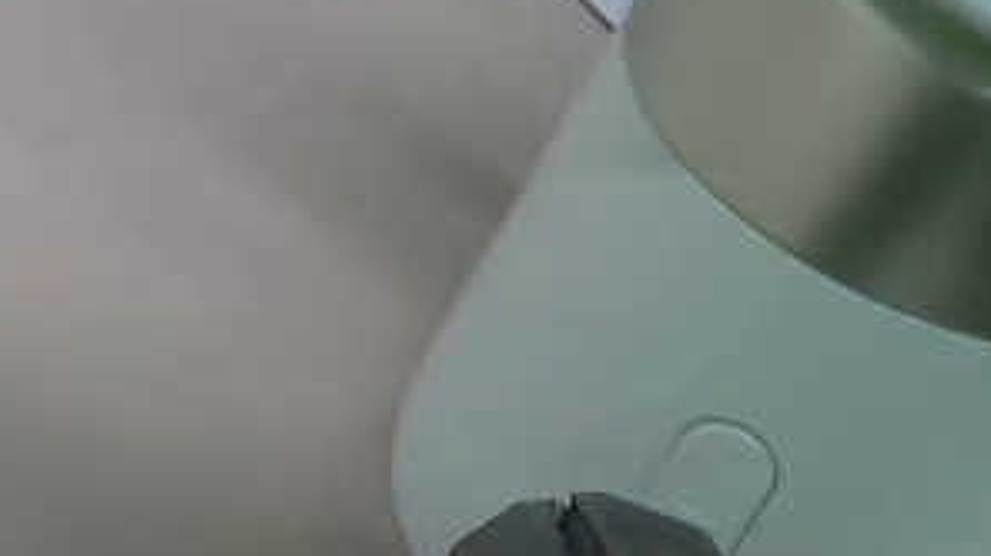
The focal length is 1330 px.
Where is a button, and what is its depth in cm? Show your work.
Location: (718, 473)
Edge pixels: (671, 452), (761, 510)
Size in the image = sqrt((761 - 671)^2 + (510 - 452)^2) = 107 px
Real size: about 1.1 cm
Depth = focal length * real size / size in the image = 1330 * 1.1 / 107 = 13.7 cm
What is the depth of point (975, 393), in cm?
12.8
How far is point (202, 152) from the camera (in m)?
0.199
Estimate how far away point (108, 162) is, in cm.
19.0
